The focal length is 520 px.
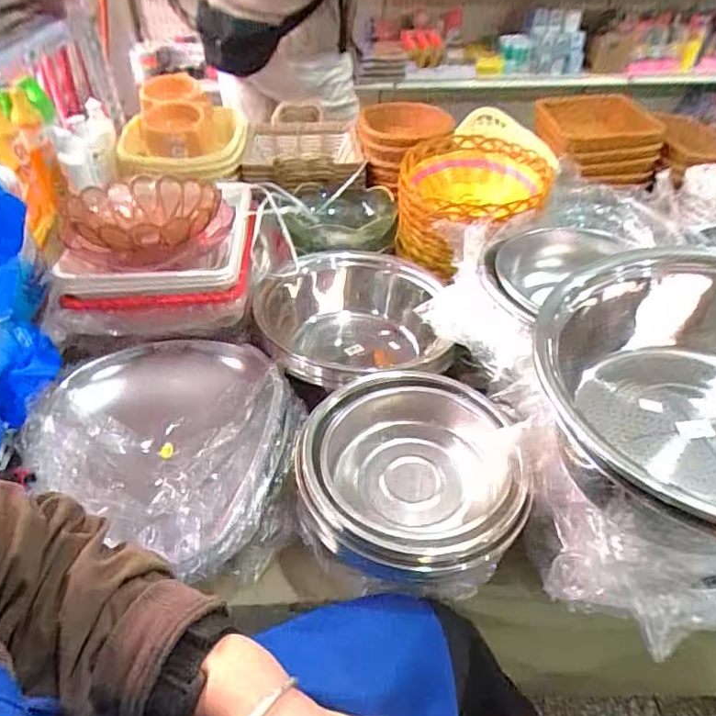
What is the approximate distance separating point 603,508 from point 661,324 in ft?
0.70

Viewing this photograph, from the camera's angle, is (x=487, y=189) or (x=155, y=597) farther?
(x=487, y=189)

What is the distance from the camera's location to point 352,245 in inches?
42.16

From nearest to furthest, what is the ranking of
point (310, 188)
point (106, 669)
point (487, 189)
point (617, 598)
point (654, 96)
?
1. point (106, 669)
2. point (617, 598)
3. point (487, 189)
4. point (310, 188)
5. point (654, 96)

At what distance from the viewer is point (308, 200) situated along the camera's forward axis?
4.034 ft

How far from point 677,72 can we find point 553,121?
1309mm

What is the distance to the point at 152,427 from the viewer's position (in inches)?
28.50

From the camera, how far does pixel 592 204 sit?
115.9cm

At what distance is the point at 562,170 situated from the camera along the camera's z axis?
3.802 feet

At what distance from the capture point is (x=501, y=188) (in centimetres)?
105.9

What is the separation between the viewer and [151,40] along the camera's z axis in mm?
2392

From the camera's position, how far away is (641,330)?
587 mm

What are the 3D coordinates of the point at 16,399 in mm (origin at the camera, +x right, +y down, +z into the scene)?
(-473, 58, 712)

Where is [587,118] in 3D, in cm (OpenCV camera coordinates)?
(59.2, -61.8, 136.2)

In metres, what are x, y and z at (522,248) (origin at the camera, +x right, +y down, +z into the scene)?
(0.276, -0.184, 0.878)

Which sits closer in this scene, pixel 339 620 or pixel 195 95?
pixel 339 620

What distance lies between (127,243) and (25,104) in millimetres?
615

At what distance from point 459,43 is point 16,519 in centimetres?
247.6

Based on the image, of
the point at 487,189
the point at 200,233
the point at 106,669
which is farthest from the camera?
the point at 487,189

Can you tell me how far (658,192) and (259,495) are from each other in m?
1.07

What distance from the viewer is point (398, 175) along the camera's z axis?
3.550ft

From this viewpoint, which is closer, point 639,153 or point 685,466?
point 685,466

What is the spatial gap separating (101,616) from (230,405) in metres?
0.45
